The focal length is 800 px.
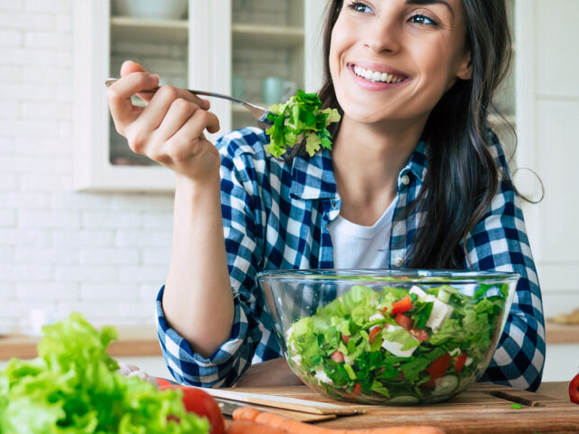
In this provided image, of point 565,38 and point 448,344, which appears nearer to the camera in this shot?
point 448,344

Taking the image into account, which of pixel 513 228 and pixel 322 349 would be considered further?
pixel 513 228

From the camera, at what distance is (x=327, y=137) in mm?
1280

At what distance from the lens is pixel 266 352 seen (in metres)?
1.49

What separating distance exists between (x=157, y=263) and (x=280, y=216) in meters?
1.75

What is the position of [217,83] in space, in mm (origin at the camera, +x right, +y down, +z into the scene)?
(-264, -489, 2918)

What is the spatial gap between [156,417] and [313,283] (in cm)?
41

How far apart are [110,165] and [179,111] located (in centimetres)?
184

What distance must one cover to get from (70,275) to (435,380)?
231 centimetres

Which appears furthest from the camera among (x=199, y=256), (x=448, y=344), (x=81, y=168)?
(x=81, y=168)

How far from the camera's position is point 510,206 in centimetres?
151

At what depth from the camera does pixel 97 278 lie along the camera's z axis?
3.07 metres

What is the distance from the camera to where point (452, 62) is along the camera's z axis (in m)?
1.49

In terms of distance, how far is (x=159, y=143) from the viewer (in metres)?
1.05

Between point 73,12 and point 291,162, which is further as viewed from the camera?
point 73,12

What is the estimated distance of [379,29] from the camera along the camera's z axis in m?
1.36

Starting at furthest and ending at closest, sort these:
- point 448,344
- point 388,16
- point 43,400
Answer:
point 388,16
point 448,344
point 43,400

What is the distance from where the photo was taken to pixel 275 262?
1.47m

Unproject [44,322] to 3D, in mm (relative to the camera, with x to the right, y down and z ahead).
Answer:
(-853, 367, 2723)

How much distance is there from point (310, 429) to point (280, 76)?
2.42m

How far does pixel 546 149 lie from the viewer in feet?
11.0

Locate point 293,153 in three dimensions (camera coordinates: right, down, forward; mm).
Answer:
(6, -120, 1511)

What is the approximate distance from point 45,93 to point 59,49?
18 centimetres
